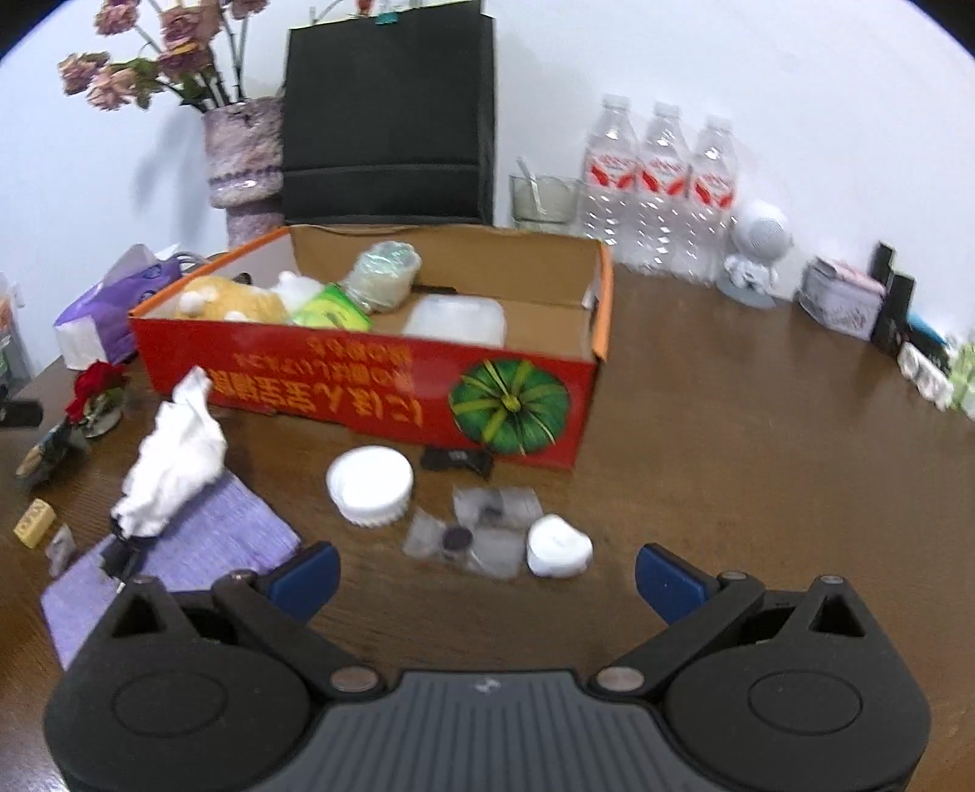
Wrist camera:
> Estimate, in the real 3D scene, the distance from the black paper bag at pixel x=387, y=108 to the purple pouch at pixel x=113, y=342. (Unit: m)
About 0.367 m.
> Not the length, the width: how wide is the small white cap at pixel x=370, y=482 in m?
About 0.039 m.
